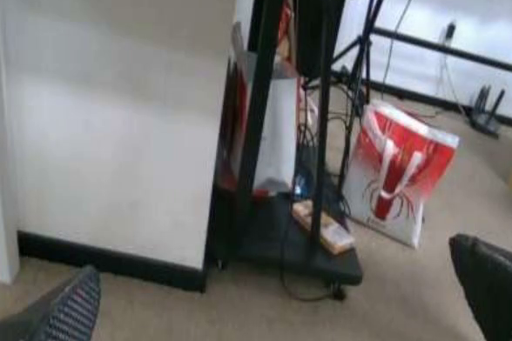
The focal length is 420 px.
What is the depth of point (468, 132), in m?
2.636
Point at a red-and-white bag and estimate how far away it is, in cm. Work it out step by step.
Pixel: (400, 157)
Opposite edges: (352, 156), (432, 188)
Size in the image = sqrt((432 - 352)^2 + (188 - 156)^2) = 86 px
True size ≈ 25.6 cm
Depth = focal length * true size / size in the image = 420 * 25.6 / 86 = 125.0 cm
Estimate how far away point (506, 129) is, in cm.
287.6
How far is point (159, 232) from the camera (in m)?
0.956
